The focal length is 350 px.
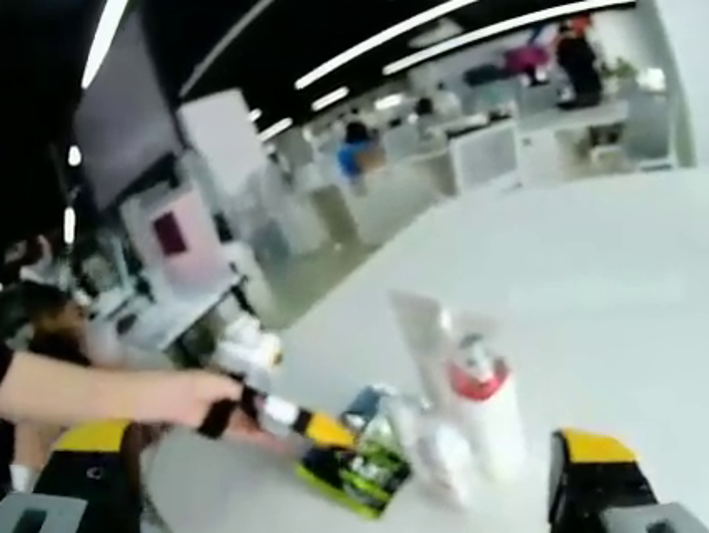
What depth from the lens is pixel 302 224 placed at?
12.950ft

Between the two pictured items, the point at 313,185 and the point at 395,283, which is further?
the point at 313,185

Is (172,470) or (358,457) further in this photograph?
(172,470)

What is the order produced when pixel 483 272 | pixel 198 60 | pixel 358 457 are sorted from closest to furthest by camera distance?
pixel 358 457, pixel 483 272, pixel 198 60

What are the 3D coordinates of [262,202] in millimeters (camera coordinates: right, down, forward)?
(-1130, -788, 4191)

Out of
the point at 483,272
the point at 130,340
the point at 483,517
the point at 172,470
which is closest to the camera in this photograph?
the point at 483,517

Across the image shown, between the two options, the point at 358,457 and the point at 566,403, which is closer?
the point at 566,403

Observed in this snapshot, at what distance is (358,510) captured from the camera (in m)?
0.293

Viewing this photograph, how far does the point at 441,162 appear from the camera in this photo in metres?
2.500

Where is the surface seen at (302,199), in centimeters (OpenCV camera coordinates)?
(-57.7, -74.6, 383.5)

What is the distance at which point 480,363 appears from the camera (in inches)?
9.06

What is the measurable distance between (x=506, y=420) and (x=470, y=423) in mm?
30

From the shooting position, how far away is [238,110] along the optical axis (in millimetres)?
4502

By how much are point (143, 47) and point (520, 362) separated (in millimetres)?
835

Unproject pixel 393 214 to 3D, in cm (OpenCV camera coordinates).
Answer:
(33.5, -44.6, 298.0)

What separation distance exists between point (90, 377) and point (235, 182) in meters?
4.397

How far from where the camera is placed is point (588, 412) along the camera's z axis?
0.925 feet

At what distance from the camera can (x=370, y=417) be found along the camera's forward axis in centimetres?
38.0

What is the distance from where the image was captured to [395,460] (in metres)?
0.337

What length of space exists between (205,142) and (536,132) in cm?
392.7

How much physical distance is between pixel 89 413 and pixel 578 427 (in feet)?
1.651

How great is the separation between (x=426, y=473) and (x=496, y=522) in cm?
8.1

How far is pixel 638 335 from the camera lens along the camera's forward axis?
1.072 feet
